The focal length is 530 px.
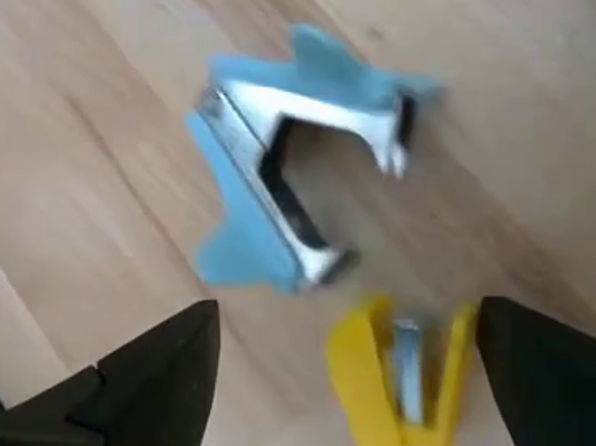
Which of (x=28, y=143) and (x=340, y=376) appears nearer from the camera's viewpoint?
(x=340, y=376)

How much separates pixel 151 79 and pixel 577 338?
0.12 m

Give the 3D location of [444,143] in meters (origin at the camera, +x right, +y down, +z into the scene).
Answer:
(0.031, -0.017, 0.113)

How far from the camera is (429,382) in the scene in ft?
0.37

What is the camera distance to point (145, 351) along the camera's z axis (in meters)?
0.08

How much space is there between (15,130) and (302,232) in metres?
0.12

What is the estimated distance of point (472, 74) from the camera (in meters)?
0.11

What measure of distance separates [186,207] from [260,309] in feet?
0.11

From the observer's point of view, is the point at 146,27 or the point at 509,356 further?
the point at 146,27

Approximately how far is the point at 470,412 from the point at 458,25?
0.08 meters

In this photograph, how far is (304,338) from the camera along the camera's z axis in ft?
0.45

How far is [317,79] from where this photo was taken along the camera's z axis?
0.342 ft

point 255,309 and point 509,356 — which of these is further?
point 255,309

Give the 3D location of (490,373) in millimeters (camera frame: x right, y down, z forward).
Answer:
(37, 29, 101)

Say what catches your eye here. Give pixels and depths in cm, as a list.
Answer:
- blue staple remover (238, 213): 10.9 cm

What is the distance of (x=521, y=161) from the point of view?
10.6 cm

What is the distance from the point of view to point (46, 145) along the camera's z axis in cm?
16.8

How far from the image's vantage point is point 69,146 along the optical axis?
6.43 inches
